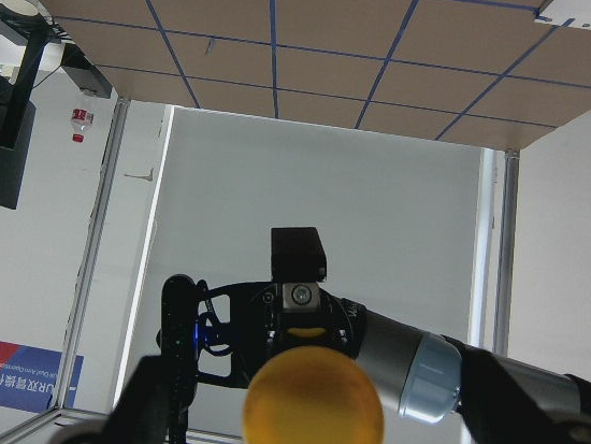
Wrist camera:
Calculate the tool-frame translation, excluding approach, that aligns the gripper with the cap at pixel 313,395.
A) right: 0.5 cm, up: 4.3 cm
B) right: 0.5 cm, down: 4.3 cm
B
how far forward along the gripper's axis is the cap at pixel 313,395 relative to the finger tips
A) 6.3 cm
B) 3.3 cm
A
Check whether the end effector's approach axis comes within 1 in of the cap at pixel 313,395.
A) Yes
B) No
B
